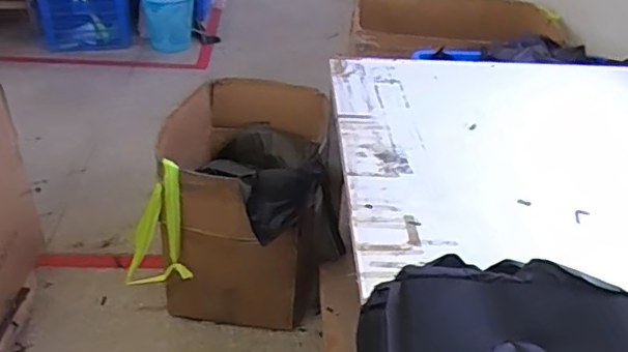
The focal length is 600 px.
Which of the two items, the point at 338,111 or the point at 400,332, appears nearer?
the point at 400,332

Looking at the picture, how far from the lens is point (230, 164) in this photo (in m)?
1.751

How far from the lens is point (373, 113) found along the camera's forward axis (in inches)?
44.20

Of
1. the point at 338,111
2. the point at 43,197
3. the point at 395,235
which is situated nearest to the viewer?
the point at 395,235

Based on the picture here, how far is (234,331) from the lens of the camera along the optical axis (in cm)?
160.2

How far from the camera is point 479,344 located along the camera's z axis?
0.610 meters

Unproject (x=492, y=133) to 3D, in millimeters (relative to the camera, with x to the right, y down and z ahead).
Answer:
(322, -77, 1080)

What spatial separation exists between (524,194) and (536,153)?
11.7cm

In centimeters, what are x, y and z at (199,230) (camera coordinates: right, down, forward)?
(-27.1, 12.9, 142.1)

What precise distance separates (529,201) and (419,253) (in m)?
0.223

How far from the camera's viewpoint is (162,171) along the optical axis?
4.417 ft

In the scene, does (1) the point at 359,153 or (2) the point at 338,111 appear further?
(2) the point at 338,111

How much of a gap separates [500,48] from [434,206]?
3.118ft

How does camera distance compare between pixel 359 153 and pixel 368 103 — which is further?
pixel 368 103

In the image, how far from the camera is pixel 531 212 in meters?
0.908

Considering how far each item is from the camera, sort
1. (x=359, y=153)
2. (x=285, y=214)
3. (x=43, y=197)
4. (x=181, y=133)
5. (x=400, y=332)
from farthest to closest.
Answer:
(x=43, y=197) → (x=181, y=133) → (x=285, y=214) → (x=359, y=153) → (x=400, y=332)

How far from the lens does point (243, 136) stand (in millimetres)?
1781

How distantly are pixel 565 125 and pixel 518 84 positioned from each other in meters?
0.182

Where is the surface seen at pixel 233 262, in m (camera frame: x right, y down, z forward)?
(-0.196, 0.211, 1.464)

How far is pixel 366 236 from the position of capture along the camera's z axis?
84.3 cm

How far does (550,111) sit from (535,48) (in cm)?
60.9

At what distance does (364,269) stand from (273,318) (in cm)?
84.3

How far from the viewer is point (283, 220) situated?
4.328 ft
